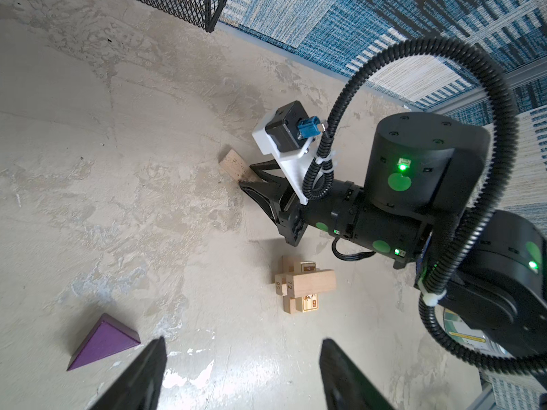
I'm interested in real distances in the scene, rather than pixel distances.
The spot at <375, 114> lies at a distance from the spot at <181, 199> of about 518 millimeters.
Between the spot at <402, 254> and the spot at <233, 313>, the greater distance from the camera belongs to the spot at <233, 313>.
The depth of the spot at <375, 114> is 590 millimeters.
